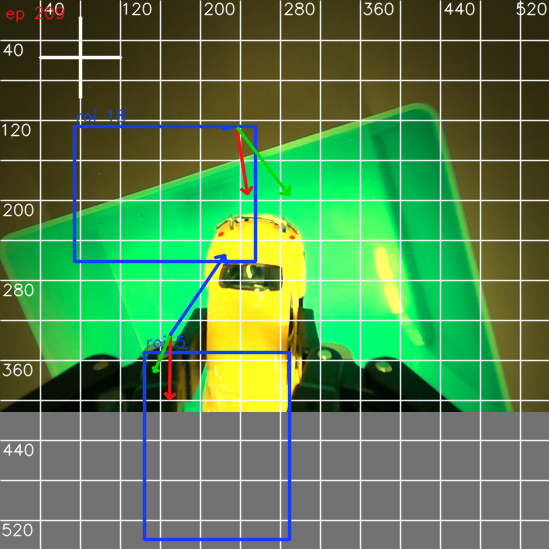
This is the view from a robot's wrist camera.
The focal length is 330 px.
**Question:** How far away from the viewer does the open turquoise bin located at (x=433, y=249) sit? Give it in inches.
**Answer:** 10.9 inches

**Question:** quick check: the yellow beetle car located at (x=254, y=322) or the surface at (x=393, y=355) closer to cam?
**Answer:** The yellow beetle car located at (x=254, y=322)

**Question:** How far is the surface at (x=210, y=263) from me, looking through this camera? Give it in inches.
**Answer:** 5.8 inches

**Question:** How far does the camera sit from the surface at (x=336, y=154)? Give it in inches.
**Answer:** 12.3 inches

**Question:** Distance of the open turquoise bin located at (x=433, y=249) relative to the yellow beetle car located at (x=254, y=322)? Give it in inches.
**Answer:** 7.8 inches

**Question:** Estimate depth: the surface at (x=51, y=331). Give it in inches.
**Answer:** 9.9 inches

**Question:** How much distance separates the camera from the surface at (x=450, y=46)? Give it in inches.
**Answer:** 11.6 inches

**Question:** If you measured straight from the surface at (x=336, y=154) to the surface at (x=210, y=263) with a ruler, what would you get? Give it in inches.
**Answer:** 7.9 inches

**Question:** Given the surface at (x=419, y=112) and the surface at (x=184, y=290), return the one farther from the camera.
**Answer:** The surface at (x=184, y=290)

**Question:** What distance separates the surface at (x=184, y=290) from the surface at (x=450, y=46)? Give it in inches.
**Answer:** 13.5 inches

